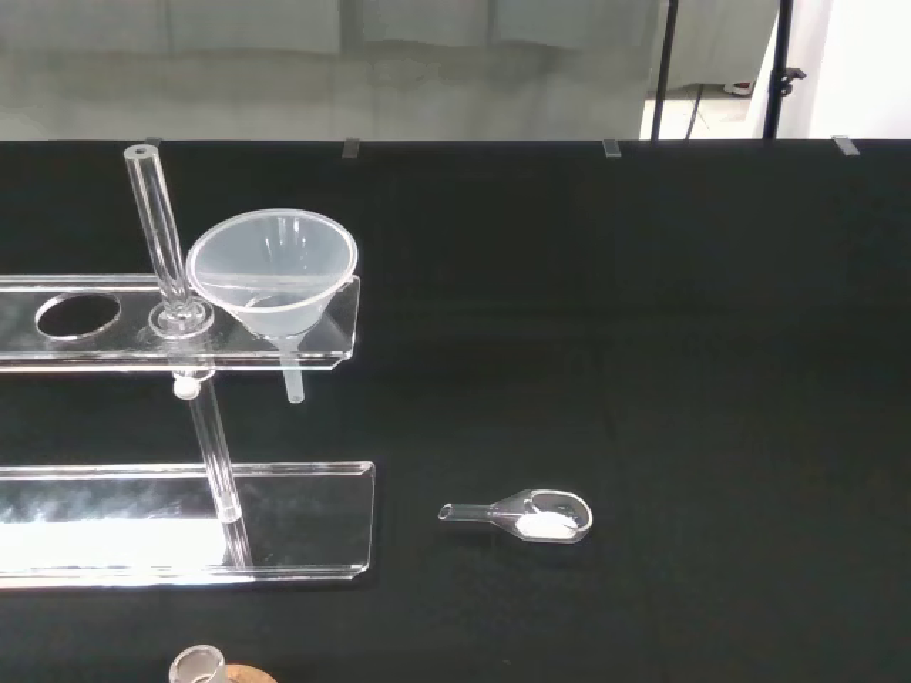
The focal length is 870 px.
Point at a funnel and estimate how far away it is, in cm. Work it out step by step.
Pixel: (269, 271)
Edges: (243, 325), (349, 234)
Apparent span = sqrt((349 - 243)^2 + (325 - 234)^2) = 140 px
Physical span ≈ 7.7 cm
Distance from the camera = focal length * physical span / apparent span = 870 * 7.7 / 140 = 47.9 cm
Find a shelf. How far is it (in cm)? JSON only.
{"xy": [128, 335], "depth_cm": 48.5}
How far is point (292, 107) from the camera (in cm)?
150.4
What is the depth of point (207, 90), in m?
1.479
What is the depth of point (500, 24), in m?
1.409
